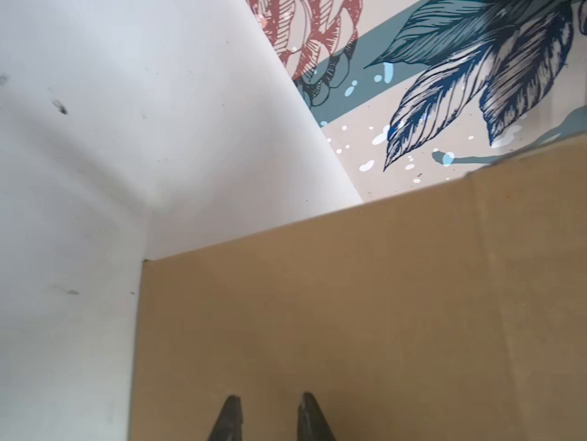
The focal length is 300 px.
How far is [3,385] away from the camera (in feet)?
0.354

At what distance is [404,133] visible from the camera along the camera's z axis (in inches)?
20.42

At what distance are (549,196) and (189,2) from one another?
285 mm

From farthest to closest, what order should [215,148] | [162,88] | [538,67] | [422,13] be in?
[538,67], [422,13], [215,148], [162,88]

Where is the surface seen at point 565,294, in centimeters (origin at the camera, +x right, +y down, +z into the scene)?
(6.8, 1.8, 8.2)

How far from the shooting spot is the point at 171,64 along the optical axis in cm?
22.4

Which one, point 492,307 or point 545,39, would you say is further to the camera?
point 545,39

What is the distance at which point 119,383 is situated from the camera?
5.72 inches

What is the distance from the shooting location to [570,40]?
1.321ft

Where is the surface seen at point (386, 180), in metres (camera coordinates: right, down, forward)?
(0.174, -0.069, 0.598)

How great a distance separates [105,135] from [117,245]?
59 millimetres

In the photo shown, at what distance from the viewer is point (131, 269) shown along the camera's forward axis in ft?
0.538

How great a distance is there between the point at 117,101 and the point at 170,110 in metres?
0.041

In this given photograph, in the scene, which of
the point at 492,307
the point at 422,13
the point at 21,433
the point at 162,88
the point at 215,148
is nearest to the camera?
the point at 492,307

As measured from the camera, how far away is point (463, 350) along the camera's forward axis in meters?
0.087

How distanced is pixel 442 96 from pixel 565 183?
17.18 inches

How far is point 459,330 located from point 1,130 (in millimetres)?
191

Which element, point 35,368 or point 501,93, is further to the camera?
point 501,93

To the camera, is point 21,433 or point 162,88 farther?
point 162,88

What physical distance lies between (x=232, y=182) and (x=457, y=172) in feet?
1.537

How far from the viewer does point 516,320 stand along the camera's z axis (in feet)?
0.276

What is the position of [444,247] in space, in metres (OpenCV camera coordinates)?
(0.045, 0.008, 0.097)

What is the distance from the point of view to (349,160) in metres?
0.564
